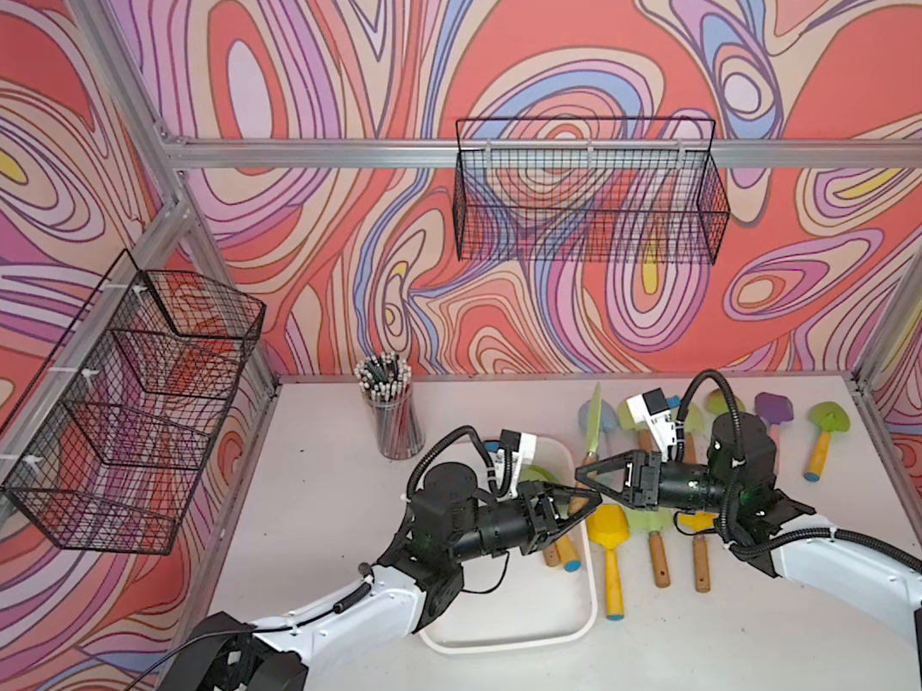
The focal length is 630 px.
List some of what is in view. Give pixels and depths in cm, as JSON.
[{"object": "pencil cup", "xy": [385, 377], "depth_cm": 97.2}]
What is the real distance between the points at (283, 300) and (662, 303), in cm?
68.4
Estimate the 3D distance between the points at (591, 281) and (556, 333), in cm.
13.3
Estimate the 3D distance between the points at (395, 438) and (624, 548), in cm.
42.5
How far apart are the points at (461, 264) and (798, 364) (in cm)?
69.9
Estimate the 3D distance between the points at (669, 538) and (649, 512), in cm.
31.4
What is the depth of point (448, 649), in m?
0.820
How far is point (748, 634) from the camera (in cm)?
90.6
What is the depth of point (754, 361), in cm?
125.2
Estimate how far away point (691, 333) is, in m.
1.196
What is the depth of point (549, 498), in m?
0.726
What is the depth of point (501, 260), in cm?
108.0
